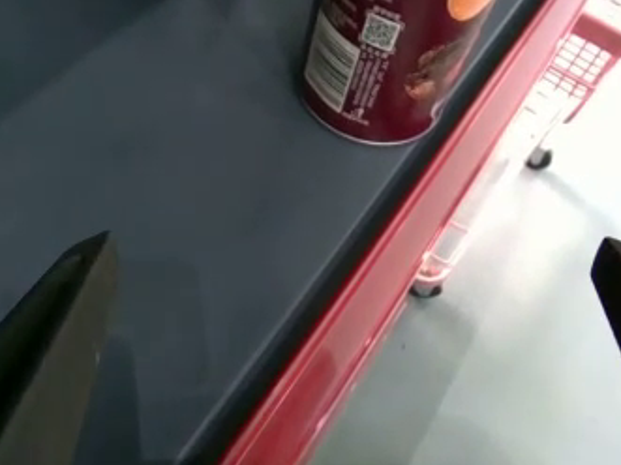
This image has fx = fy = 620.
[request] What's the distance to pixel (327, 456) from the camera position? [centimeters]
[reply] 111.0 centimeters
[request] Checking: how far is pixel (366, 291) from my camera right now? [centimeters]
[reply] 24.0 centimeters
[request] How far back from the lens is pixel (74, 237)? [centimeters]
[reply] 22.1 centimeters
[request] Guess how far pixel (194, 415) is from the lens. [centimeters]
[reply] 19.3 centimeters
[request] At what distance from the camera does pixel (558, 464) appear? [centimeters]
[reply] 120.3 centimeters
